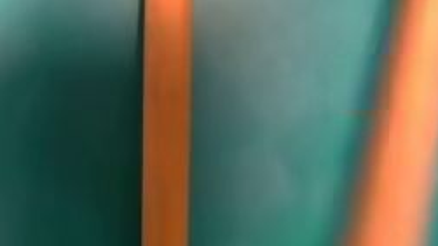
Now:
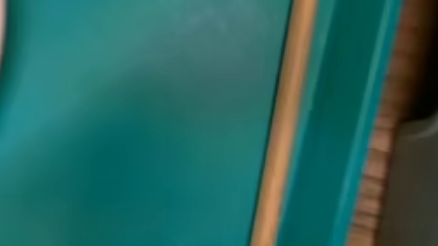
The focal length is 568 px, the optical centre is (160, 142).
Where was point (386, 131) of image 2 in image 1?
out of view
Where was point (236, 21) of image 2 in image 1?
out of view
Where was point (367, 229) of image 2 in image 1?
out of view
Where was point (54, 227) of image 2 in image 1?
out of view
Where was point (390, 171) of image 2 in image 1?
out of view
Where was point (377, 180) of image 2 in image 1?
out of view
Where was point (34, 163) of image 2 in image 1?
out of view
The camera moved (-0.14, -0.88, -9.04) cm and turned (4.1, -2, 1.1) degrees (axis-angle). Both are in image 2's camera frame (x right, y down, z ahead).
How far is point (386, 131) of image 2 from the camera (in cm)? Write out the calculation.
In image 1: out of view, so can't triangulate
Depth by eye ≈ 18.7 cm
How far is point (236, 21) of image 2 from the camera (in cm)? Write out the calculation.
In image 1: out of view, so can't triangulate
Depth by eye ≈ 18.4 cm
